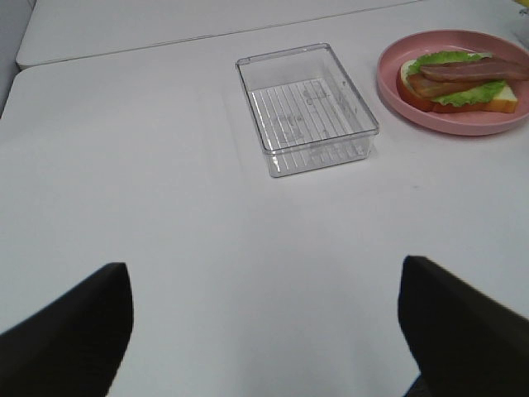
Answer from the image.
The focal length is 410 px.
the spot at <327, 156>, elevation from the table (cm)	1.6
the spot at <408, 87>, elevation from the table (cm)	2.7
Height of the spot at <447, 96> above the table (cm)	2.7
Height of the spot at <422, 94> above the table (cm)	3.0
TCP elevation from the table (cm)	24.5
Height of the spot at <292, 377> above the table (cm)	0.0
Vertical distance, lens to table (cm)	35.7
